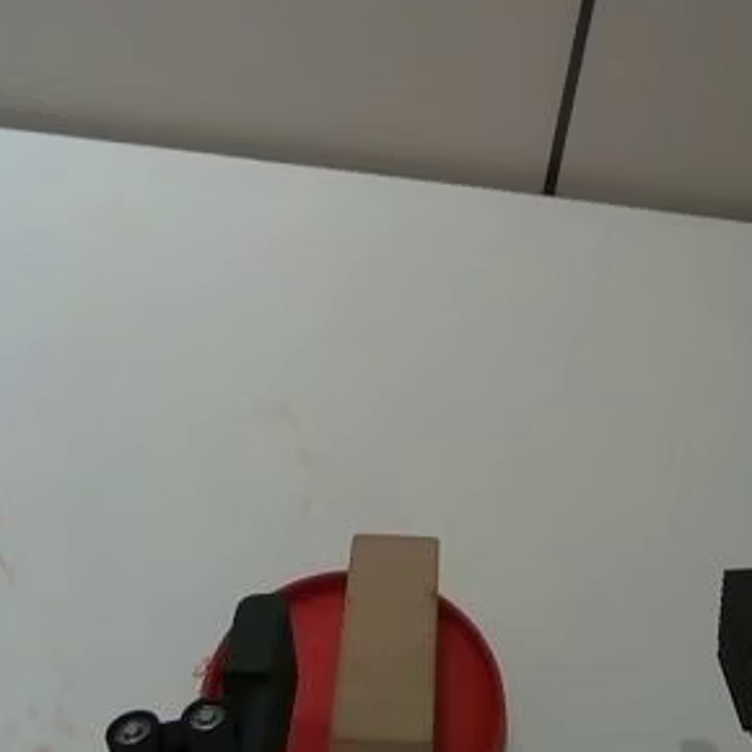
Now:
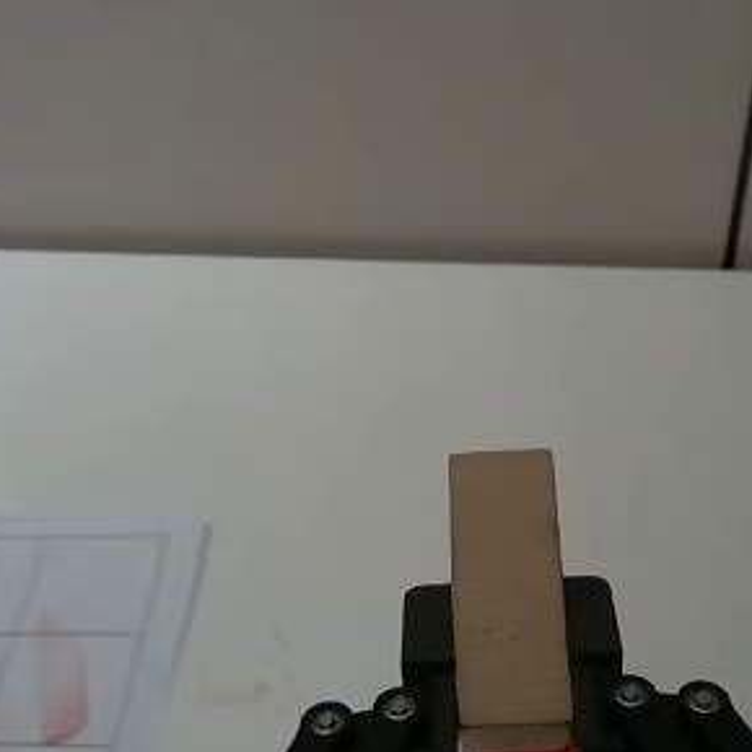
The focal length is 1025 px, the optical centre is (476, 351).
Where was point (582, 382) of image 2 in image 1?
[389, 284]
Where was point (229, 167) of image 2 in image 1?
[29, 25]
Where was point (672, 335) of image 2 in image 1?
[487, 251]
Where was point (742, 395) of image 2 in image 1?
[552, 312]
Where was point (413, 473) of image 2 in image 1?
[198, 354]
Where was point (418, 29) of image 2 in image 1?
out of view
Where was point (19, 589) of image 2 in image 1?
out of view
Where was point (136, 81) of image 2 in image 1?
out of view
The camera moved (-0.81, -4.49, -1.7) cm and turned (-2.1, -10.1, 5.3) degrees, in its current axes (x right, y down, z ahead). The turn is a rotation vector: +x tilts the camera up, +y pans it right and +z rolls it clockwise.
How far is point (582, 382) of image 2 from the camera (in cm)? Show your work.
Same point in image 1: (389, 284)
Lens distortion: small
With the camera's turn undone = (389, 284) rotated by (2.1, 10.1, -5.3) degrees = (562, 246)
Disparity in y = 246 - 382 = -136 px
Pixels from centre = 246 - 351 = -105 px
Depth = (focal length * move down - pixels from centre * move ahead) / disparity = (1025 * (-4.49) - (-105) * (-1.7)) / (-136) = (-4602.25 - 178.5) / (-136) = -4780.75 / (-136) = 35.2 cm
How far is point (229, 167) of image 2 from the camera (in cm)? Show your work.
Same point in image 1: (29, 25)
Lens distortion: small
With the camera's turn undone = (29, 25) rotated by (2.1, 10.1, -5.3) degrees = (199, 37)
Disparity in y = 37 - 167 = -130 px
Pixels from centre = 37 - 351 = -314 px
Depth = (focal length * move down - pixels from centre * move ahead) / disparity = (1025 * (-4.49) - (-314) * (-1.7)) / (-130) = (-4602.25 - 533.8) / (-130) = -5136.05 / (-130) = 39.5 cm
